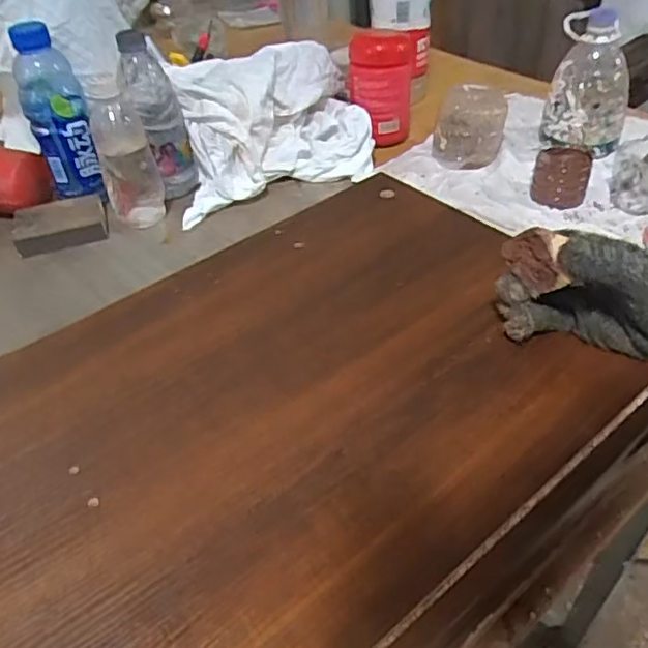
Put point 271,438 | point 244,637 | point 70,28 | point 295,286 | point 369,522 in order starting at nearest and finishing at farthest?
point 244,637 → point 369,522 → point 271,438 → point 295,286 → point 70,28

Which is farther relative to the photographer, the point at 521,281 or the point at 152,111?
the point at 152,111

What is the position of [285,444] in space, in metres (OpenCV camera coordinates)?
(-0.026, 0.081, 0.406)

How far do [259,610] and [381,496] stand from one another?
98mm

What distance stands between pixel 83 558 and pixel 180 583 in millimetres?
64

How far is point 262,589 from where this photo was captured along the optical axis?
33.5 centimetres

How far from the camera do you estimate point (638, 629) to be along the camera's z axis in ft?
3.70

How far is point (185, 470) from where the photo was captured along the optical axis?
39.9 centimetres

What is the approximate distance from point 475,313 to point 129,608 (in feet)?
1.06

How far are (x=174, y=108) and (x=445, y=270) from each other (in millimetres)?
423

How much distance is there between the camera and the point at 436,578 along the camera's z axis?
0.34 m

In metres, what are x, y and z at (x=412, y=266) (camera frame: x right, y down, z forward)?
(0.080, -0.052, 0.544)

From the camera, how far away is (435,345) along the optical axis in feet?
1.53

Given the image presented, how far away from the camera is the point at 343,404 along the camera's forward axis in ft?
1.40

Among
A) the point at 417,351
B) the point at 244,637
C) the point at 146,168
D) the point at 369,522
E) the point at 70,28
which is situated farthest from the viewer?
the point at 70,28

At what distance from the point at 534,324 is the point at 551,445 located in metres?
0.10

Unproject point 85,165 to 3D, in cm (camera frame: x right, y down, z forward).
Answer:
(-29.7, -19.8, 75.3)

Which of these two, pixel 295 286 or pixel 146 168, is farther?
pixel 146 168

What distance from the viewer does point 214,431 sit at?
419mm

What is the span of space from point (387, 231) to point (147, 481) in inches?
12.55

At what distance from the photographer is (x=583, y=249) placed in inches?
15.85

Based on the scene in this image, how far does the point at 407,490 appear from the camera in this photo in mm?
377
